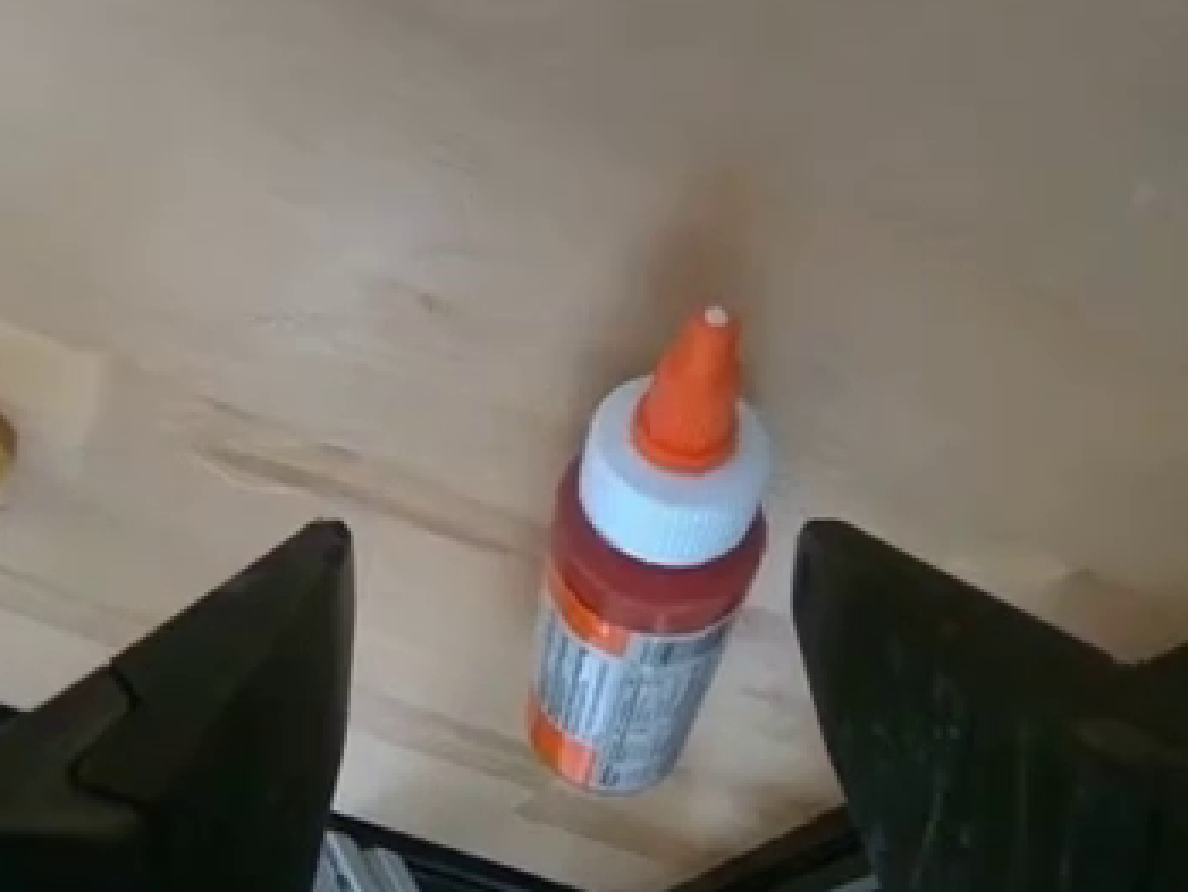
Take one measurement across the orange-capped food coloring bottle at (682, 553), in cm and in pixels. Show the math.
Actual size ≈ 3.1 cm
Endpoints: (554, 536), (757, 563)
Size in the image = √((757 - 554)² + (563 - 536)²) = 205 px
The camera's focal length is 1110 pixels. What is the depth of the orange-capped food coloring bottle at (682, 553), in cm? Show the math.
Depth = focal length · actual size / size in the image = 1110 · 3.1 / 205 = 16.8 cm
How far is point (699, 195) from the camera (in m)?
0.148
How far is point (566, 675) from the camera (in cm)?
19.0
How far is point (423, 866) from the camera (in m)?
0.371
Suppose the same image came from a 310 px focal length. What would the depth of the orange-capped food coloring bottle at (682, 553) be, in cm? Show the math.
Depth = focal length · actual size / size in the image = 310 · 3.1 / 205 = 4.7 cm
